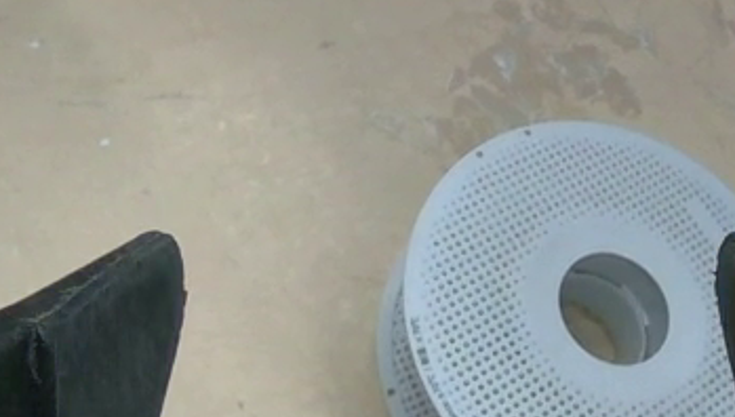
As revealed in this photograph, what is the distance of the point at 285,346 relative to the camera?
0.450m

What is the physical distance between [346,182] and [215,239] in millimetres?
76

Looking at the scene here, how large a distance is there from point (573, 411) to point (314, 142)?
205 millimetres

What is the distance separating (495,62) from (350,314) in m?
0.189

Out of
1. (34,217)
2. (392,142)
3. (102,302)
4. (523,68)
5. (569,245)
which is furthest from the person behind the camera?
(523,68)

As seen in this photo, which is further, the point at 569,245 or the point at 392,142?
the point at 392,142

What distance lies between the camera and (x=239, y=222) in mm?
475

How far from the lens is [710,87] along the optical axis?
574mm

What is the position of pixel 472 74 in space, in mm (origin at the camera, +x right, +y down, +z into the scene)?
(64, -81, 545)

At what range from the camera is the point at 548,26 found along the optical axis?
574 mm

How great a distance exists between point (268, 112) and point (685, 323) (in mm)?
245

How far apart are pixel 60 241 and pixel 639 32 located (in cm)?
37.4

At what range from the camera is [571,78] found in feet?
1.828

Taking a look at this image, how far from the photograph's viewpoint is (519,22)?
1.872ft

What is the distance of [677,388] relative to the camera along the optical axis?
402 millimetres

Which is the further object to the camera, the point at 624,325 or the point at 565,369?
the point at 624,325

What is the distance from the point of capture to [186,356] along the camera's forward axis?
440 mm

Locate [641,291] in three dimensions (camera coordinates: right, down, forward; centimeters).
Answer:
(13.3, 4.0, 43.6)

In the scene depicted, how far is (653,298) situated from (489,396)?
0.336 ft

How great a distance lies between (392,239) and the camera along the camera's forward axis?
19.12 inches

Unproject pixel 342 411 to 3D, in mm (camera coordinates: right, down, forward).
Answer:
(-11, 95, 441)

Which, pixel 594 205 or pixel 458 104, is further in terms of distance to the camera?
pixel 458 104

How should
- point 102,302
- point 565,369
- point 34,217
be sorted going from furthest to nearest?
point 34,217
point 565,369
point 102,302
